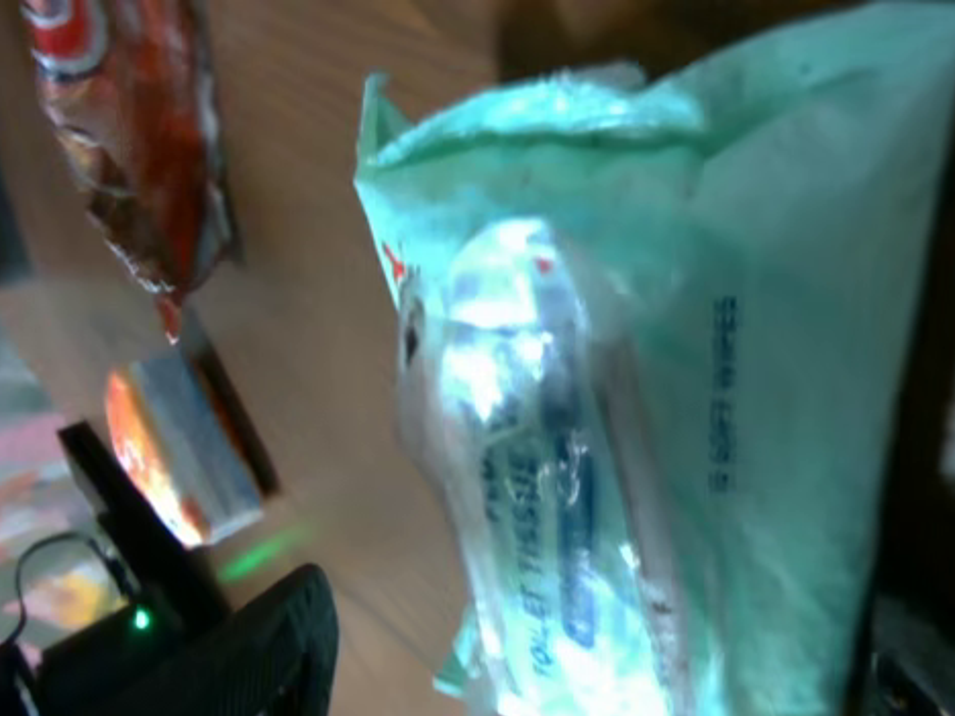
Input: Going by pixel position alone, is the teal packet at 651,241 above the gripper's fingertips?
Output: yes
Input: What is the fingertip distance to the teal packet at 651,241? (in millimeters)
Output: 56mm
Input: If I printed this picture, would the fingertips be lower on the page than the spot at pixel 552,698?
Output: no
